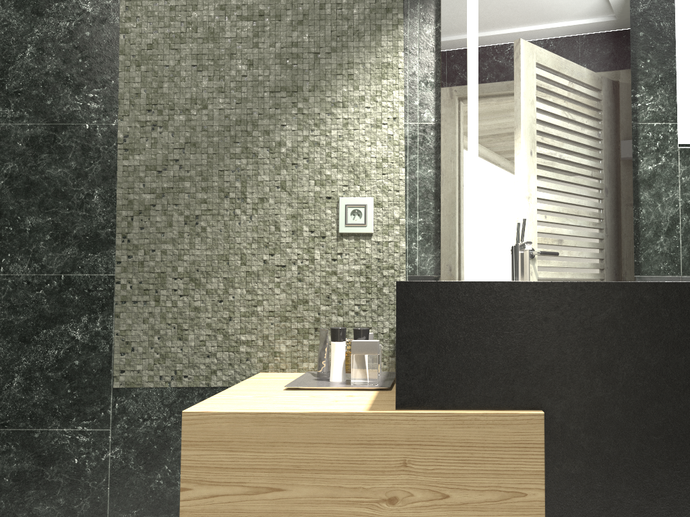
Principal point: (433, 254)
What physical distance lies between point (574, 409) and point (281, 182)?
129cm

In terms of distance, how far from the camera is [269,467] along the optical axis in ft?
4.74

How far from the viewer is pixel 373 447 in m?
1.44

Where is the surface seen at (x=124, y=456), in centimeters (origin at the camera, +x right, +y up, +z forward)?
(-109, -72, 208)

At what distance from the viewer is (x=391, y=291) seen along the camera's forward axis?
2.10m

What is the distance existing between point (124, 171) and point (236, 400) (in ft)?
3.49

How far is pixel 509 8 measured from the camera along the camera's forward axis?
2.11m

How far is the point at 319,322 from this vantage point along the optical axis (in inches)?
82.7

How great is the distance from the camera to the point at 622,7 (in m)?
2.11

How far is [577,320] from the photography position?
1483 millimetres

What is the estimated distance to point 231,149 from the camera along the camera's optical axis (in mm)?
2134

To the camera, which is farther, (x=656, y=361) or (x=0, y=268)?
(x=0, y=268)

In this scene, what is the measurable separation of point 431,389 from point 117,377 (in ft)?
4.20

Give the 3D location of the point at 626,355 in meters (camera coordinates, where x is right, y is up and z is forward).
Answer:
(0.48, -0.25, 1.48)

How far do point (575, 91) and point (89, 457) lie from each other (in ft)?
7.08

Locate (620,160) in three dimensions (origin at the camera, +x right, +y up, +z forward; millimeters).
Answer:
(661, 331, 2082)

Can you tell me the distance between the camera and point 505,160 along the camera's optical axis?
82.0 inches

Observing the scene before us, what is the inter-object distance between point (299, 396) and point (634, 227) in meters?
1.29

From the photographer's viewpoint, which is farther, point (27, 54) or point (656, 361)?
point (27, 54)

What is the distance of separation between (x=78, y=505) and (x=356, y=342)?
47.5 inches

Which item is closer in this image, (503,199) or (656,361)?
(656,361)
